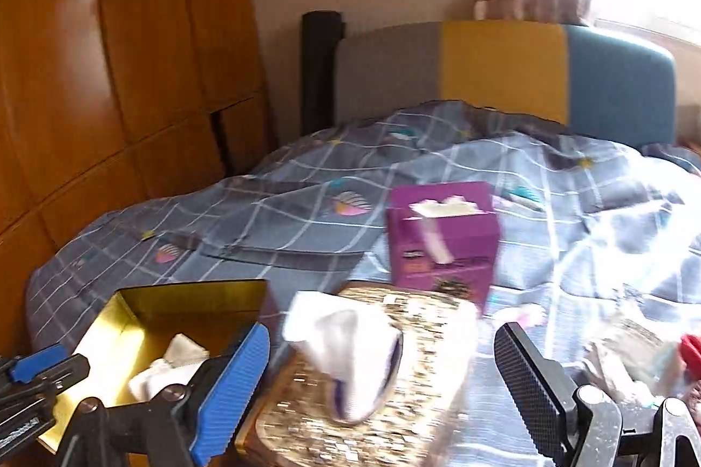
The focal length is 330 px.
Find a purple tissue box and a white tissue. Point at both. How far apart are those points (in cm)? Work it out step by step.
Purple tissue box: pixel (443, 234), depth ≈ 28.0 cm
White tissue: pixel (346, 353), depth ≈ 17.3 cm
Gap across the image ≈ 9.7 cm
Depth gap = 28.0 - 17.3 = 10.7 cm
Straight-line distance = sqrt(gap across the image^2 + depth gap^2) = sqrt(9.7^2 + 10.7^2) = 14.4 cm
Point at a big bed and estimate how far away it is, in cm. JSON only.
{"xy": [626, 234], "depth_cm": 43.2}
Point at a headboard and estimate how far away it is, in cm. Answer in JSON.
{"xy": [502, 73], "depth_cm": 83.7}
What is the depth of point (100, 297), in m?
0.450
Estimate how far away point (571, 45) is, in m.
0.728
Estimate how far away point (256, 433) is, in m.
0.163
